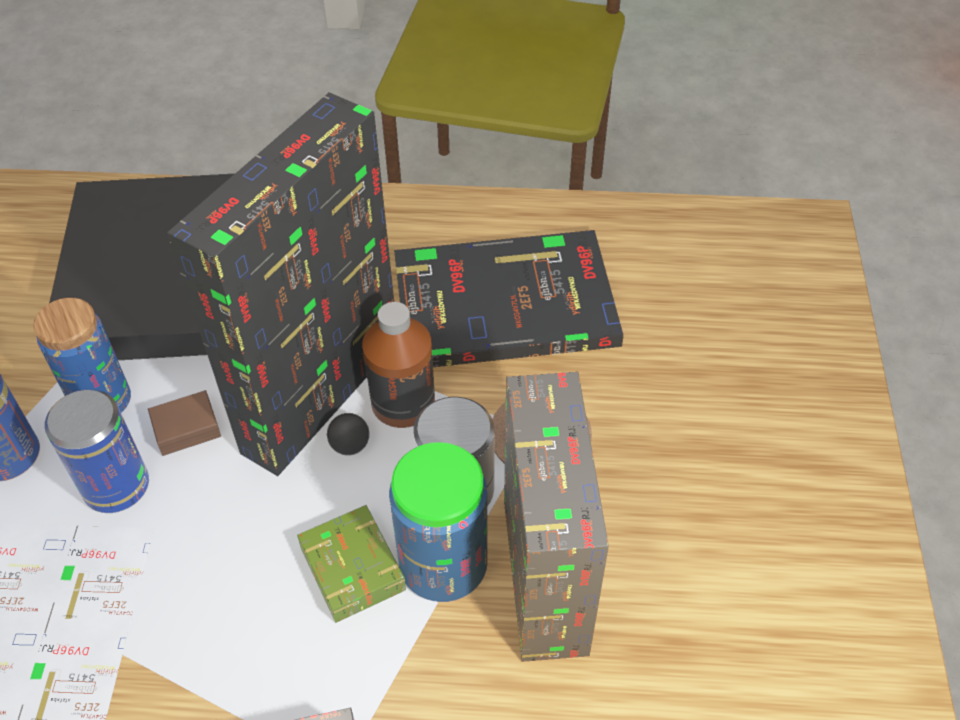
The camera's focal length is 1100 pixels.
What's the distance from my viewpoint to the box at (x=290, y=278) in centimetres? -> 95.1
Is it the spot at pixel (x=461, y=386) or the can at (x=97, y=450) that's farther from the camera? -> spot at pixel (x=461, y=386)
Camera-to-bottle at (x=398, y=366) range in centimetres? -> 105.1
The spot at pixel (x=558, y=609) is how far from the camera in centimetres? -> 89.4
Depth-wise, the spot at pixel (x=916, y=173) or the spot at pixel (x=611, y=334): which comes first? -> spot at pixel (x=611, y=334)
